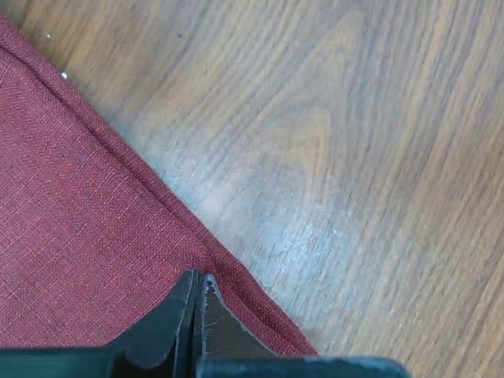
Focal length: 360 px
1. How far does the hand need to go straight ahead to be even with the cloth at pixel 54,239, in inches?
Approximately 0.9 inches
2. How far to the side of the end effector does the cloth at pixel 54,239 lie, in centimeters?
6.7 centimeters to the left
